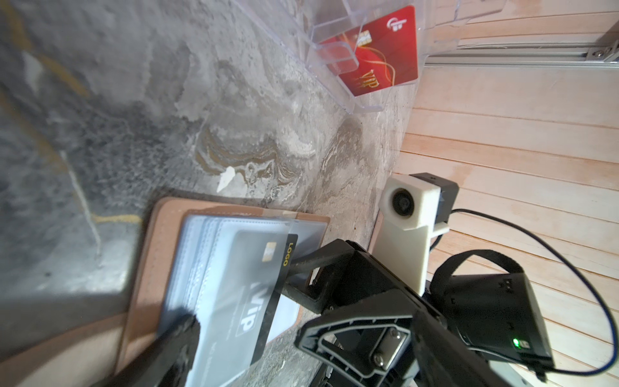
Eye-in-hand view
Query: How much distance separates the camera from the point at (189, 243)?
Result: 8.8cm
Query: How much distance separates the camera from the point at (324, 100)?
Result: 16.5cm
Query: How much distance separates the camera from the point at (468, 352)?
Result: 6.8cm
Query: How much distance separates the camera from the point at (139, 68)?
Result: 6.4cm
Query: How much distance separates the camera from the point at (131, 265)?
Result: 7.7cm
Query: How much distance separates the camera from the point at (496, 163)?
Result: 59.7cm
